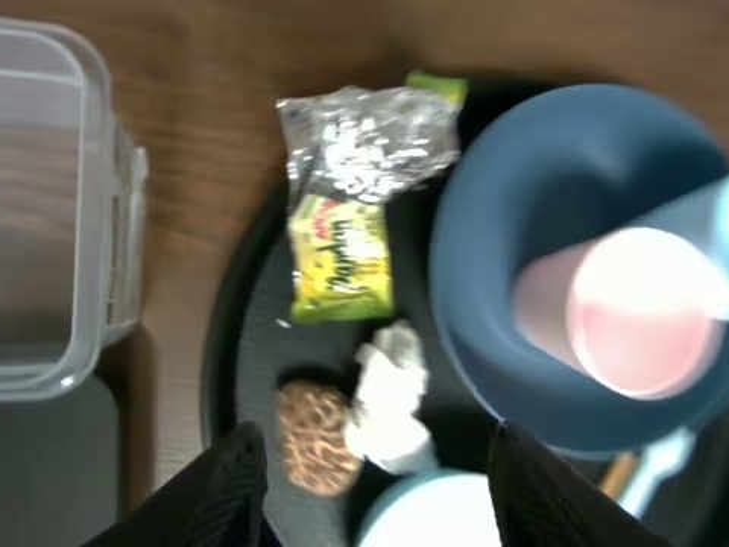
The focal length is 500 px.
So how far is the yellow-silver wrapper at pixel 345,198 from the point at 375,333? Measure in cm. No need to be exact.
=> The 3D distance between the yellow-silver wrapper at pixel 345,198 and the point at 375,333 comes to 8 cm.
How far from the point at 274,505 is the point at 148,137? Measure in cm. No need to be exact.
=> The 3D distance between the point at 148,137 and the point at 274,505 comes to 21 cm.
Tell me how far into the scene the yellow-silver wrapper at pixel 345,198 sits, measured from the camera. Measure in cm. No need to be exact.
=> The distance between the lens and the yellow-silver wrapper at pixel 345,198 is 26 cm.
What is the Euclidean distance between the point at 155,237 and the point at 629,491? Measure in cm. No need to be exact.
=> The point at 629,491 lies at a distance from the point at 155,237 of about 32 cm.
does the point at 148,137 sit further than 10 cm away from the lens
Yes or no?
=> Yes.
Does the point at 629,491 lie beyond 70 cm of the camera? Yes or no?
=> No.
